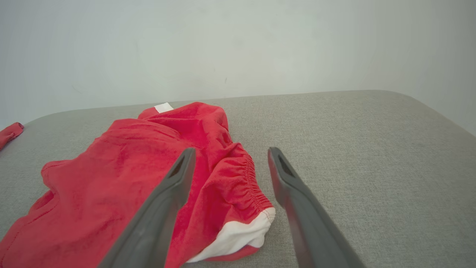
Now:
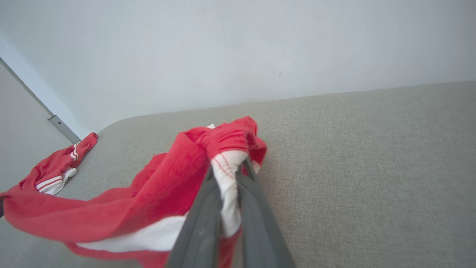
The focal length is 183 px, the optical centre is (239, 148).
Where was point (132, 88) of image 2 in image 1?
[70, 81]
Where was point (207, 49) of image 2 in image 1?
[158, 50]
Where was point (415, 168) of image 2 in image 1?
[315, 134]
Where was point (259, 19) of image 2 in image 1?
[207, 29]
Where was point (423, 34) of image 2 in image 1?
[330, 57]
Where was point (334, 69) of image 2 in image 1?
[269, 79]
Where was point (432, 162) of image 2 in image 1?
[326, 131]
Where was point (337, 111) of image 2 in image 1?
[267, 103]
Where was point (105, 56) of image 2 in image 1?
[41, 44]
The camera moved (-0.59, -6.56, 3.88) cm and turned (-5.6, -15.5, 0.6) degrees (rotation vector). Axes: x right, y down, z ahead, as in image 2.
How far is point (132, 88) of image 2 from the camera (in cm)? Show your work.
In image 1: (70, 81)
Lens distortion: too large to triangulate
Depth ≈ 67.1 cm
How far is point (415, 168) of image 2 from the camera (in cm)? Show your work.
In image 1: (315, 134)
Lens distortion: too large to triangulate
Depth ≈ 18.4 cm
